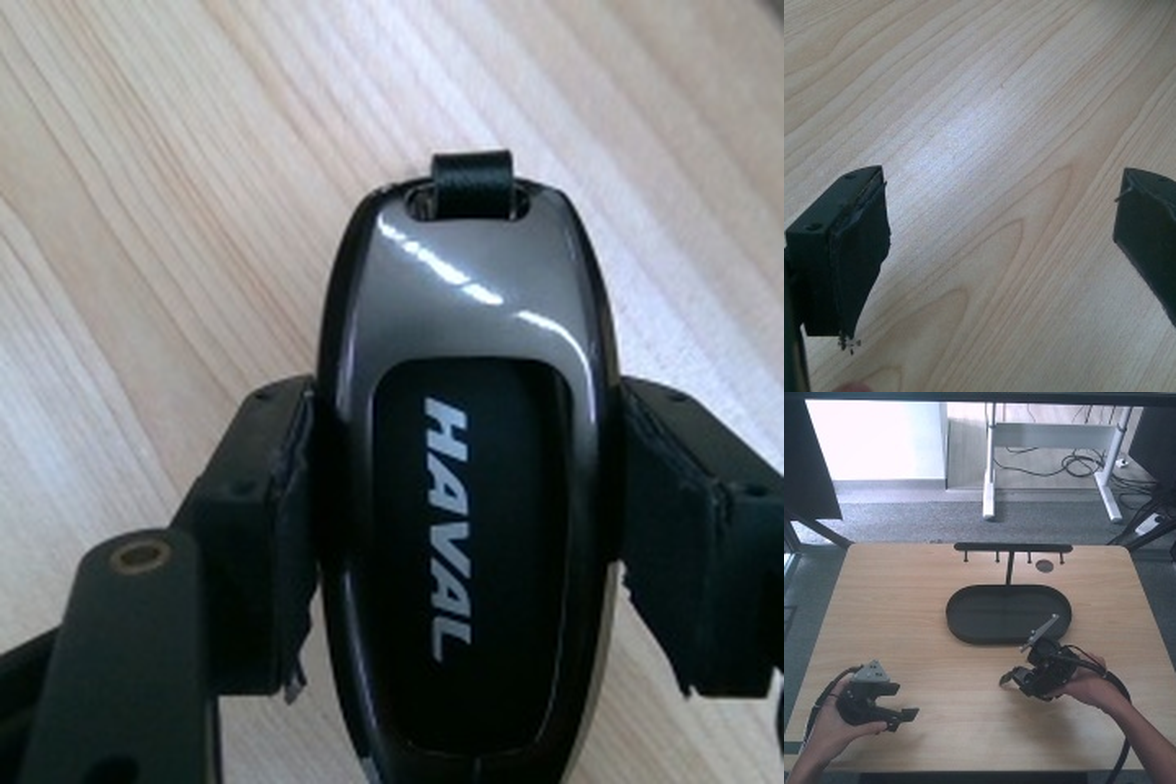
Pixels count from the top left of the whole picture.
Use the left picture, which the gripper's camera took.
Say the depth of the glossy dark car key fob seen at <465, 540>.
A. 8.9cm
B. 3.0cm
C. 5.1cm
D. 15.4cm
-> A
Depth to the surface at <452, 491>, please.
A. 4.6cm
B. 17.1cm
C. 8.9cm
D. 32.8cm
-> C
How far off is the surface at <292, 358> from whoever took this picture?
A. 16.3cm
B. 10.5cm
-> A
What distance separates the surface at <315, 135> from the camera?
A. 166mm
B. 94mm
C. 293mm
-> A
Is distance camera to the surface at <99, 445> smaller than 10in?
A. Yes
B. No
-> A
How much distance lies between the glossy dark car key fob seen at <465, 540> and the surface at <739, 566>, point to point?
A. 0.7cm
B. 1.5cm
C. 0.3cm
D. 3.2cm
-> D
